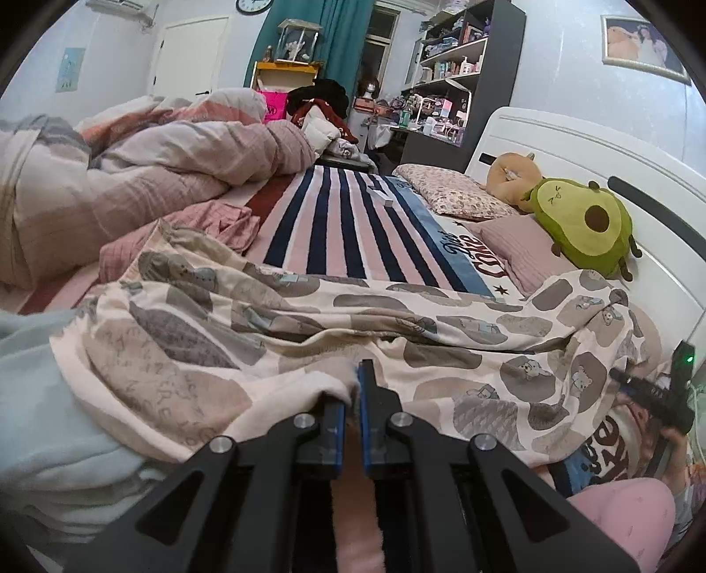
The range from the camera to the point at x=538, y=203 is 25.5 in.
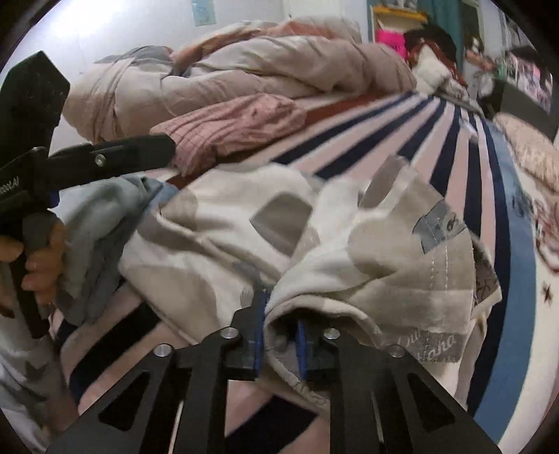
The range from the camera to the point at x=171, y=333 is 6.0 in.
